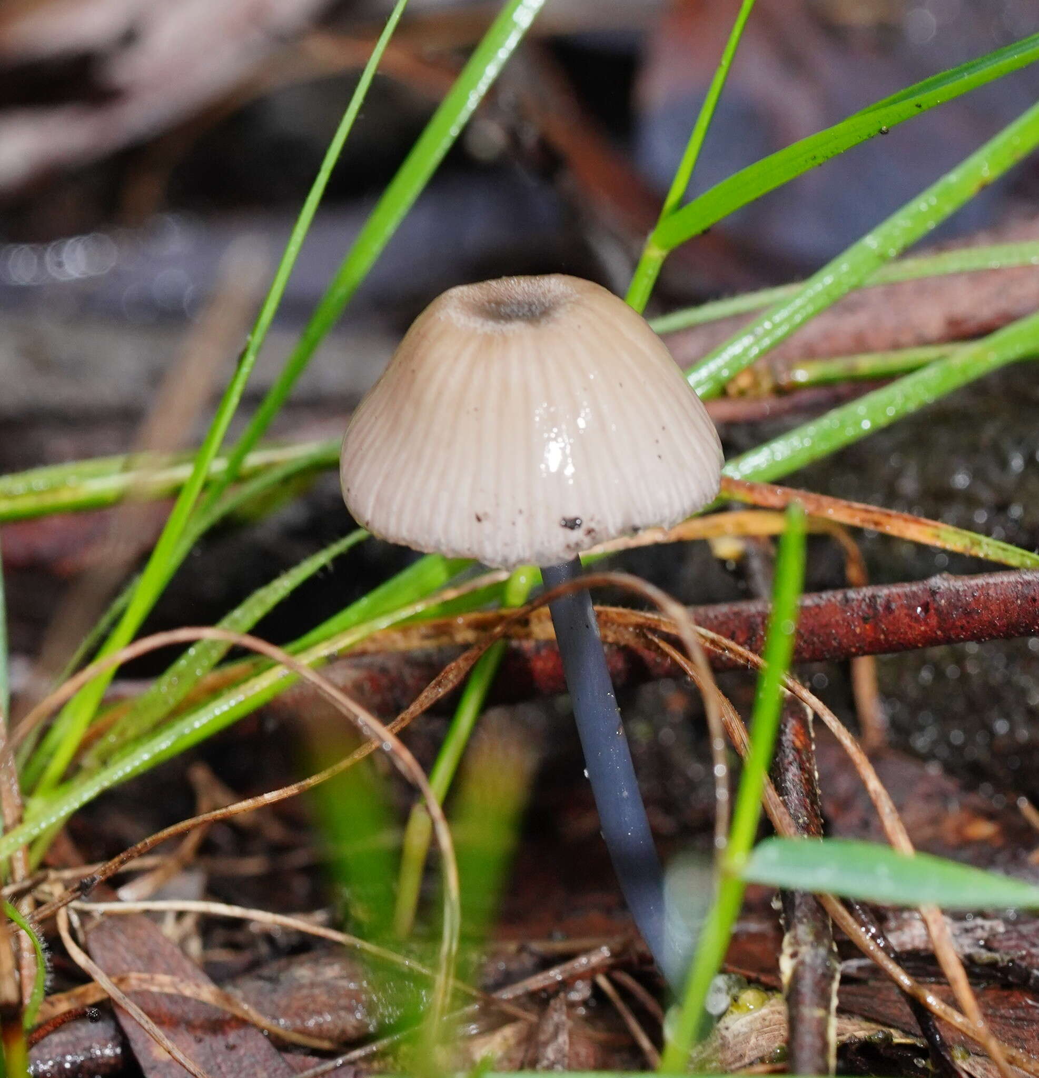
Prompt: Estimate the true distance between the mushroom stem seen at (610, 759) and the mushroom seen at (541, 484). Answer in mm. Number only.
Response: 19

Prompt: Which is nearer to us in this shot, the dry brown grass blade seen at (269, 921) or the wet grass blade seen at (745, 794)?
Response: wet grass blade

Prompt: Please work out how wide the mushroom seen at (541, 484) is. Answer in mm. Number only.
Response: 16

